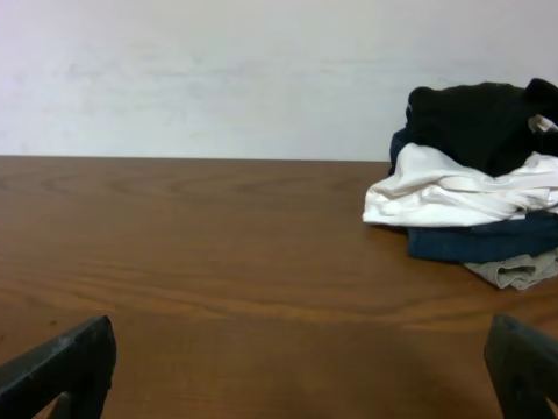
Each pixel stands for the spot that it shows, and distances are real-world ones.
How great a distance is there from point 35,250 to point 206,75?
0.334m

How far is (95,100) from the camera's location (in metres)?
0.632

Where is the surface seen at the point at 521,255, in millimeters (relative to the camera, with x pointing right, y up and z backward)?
(228, -43, -342)

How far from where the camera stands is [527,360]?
7.6cm

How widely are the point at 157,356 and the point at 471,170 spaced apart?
1.098 feet

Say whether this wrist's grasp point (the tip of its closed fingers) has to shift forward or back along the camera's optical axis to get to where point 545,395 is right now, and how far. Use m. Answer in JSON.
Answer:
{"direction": "back", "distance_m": 0.023}

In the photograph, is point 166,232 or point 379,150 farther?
point 379,150

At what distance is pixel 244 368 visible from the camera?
0.292 metres

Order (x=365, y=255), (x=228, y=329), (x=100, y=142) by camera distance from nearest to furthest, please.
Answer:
(x=228, y=329)
(x=365, y=255)
(x=100, y=142)

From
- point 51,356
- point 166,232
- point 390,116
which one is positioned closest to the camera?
point 51,356

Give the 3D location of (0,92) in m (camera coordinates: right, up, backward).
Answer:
(-0.466, 0.196, -0.650)

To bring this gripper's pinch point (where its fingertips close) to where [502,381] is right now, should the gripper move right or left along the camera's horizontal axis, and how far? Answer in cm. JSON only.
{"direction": "right", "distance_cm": 4.8}

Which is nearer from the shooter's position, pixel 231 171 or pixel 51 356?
pixel 51 356

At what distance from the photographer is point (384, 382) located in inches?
10.78

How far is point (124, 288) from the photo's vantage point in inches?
14.98

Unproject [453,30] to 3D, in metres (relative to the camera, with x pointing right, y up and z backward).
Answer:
(0.240, 0.244, -0.500)

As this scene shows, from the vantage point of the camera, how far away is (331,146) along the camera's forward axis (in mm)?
611

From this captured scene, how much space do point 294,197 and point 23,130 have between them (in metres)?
0.512

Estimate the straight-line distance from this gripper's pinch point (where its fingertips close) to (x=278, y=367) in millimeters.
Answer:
215

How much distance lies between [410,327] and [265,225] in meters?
0.216

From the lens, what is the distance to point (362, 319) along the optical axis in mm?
327

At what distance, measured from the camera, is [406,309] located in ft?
1.094

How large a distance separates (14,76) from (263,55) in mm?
416

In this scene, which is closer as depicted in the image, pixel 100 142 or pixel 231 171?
pixel 231 171

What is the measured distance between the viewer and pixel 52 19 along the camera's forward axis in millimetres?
574

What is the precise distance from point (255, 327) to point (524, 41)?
0.513 meters

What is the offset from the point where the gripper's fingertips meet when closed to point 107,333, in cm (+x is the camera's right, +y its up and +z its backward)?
(-4.8, 0.3, -0.2)
